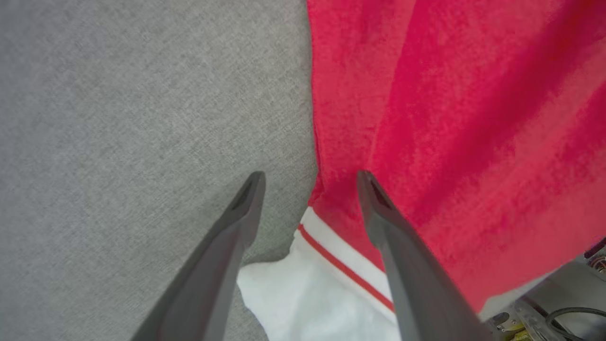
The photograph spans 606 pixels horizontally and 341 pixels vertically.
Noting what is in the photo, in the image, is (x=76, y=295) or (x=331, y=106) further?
(x=76, y=295)

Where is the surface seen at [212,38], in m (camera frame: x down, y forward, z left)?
(-0.060, 0.108, 0.043)

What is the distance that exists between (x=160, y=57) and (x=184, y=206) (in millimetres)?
77

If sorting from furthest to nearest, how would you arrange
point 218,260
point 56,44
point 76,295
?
point 76,295
point 56,44
point 218,260

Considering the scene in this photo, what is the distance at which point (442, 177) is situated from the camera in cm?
11.9

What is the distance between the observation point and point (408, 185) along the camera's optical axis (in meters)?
0.122

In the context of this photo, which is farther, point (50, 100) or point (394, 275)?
point (50, 100)

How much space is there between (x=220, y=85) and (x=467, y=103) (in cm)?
12.3

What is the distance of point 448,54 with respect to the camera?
0.362 feet

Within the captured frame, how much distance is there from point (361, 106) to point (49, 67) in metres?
0.160

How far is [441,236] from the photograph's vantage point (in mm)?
122

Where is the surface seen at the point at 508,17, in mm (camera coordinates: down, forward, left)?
(-70, 103, -98)

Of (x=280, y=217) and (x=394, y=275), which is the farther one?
(x=280, y=217)

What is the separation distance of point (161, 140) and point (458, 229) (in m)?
0.163

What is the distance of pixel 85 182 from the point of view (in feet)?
0.396

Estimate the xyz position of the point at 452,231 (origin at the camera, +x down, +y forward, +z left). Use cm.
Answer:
(3.6, 12.2, -8.1)

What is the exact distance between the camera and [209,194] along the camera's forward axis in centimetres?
12.3

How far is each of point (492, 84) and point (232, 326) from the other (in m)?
0.202

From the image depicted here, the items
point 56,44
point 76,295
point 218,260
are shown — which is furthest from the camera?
point 76,295

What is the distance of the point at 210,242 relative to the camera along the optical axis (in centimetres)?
6.9

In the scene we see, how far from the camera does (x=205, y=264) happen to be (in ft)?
0.208

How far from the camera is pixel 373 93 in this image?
0.112m

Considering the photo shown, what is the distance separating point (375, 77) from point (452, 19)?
0.045 meters
